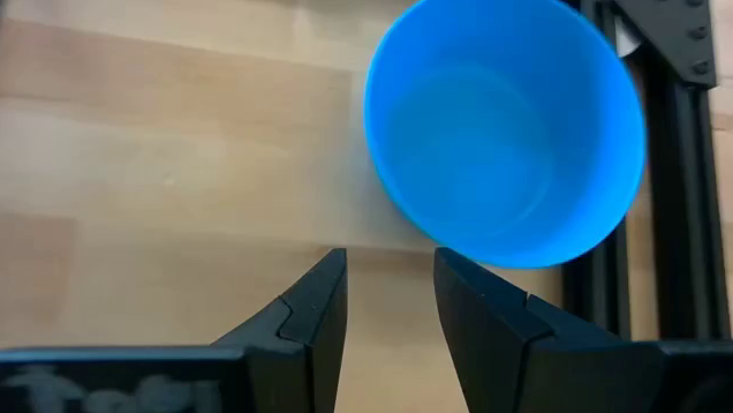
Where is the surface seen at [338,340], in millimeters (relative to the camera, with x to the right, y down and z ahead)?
(-7, 31, 86)

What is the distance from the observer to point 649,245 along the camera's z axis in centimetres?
20.8

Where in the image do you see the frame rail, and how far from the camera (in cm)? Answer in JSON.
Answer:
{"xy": [677, 136], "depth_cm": 20.6}

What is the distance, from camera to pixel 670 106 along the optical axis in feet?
0.694

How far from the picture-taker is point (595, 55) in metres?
0.174

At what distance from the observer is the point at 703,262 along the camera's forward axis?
0.640 ft

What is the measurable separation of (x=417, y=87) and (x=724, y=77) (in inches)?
8.23

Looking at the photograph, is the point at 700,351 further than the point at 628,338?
No

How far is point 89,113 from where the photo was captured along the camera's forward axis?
0.559 ft

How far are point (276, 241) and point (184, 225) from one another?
0.136 feet

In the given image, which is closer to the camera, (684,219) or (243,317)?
(243,317)

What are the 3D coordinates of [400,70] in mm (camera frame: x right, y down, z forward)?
(16, -65, 180)

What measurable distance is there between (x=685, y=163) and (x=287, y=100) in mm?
214

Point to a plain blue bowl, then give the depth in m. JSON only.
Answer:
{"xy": [503, 126], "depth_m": 0.200}

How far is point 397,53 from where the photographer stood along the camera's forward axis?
0.557 ft

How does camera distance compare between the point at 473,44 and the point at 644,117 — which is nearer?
the point at 473,44

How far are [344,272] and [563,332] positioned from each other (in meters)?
0.048

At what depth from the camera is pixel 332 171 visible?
7.29 inches

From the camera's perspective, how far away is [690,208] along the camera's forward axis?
0.650ft
